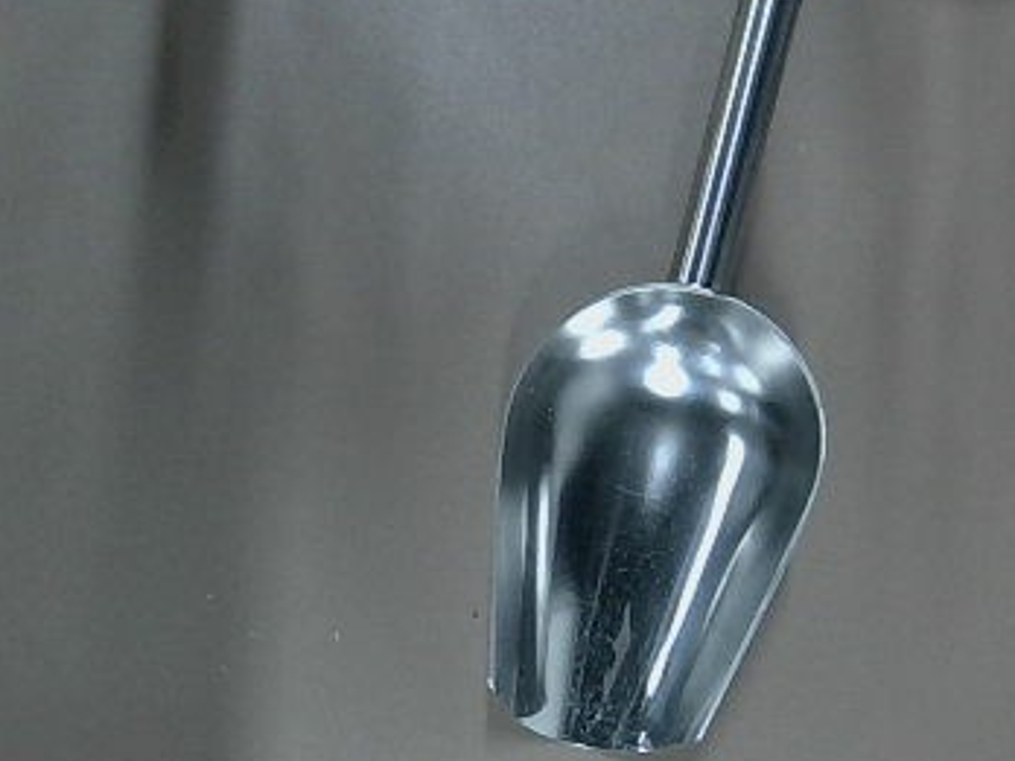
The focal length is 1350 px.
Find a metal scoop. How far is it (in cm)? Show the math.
Pixel: (669, 427)
Edges: (537, 350), (807, 372)
Size in the image = √((807 − 537)² + (372 − 350)²) = 271 px
Actual size ≈ 8.2 cm
Distance = focal length × actual size / size in the image = 1350 × 8.2 / 271 = 40.8 cm
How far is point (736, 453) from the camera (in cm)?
42.0
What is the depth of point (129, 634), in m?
0.44
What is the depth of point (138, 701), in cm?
44.1
